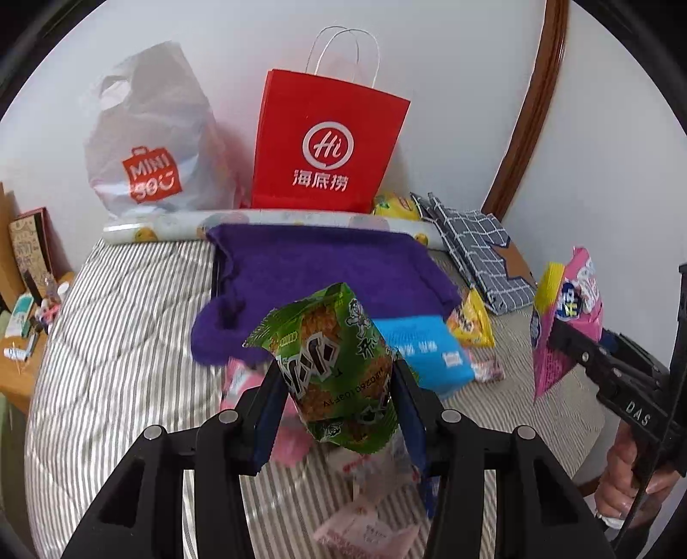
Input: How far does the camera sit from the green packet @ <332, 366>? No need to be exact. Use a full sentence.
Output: The depth of the green packet @ <332, 366> is 4 in.
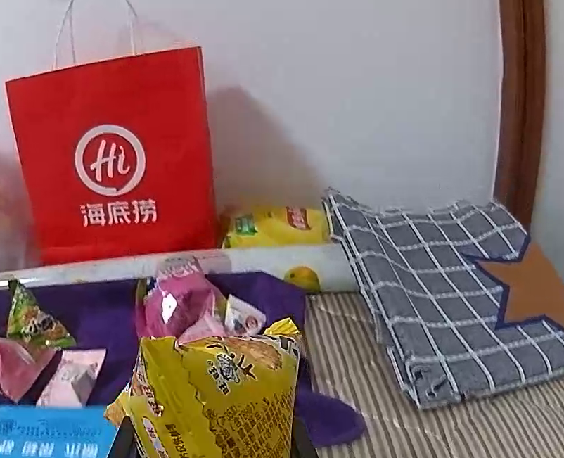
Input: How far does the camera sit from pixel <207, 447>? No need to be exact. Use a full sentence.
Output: The depth of pixel <207, 447> is 3 in.
